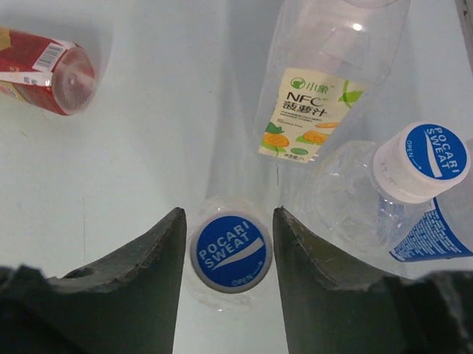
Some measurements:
**Question:** Would a left-to-right scan of this photo reach the blue-and-white cap near column 424, row 158 before the yellow fruit label near column 313, row 88?
[A] yes
[B] no
**Answer:** B

**Question:** If the camera were focused on the yellow fruit label near column 313, row 88, would switching to the blue-and-white cap near column 424, row 158 mean focusing farther away?
[A] yes
[B] no
**Answer:** B

**Question:** In a horizontally mirrored copy of this shot, the round blue plastic cap near column 230, row 252 sits on which side of the yellow fruit label near column 313, row 88, right or left?
[A] left
[B] right
**Answer:** B

**Question:** The blue-and-white cap near column 424, row 158 sits toward which compass direction, west or east, if this photo was taken with the camera level and looking north?
[A] east
[B] west
**Answer:** A

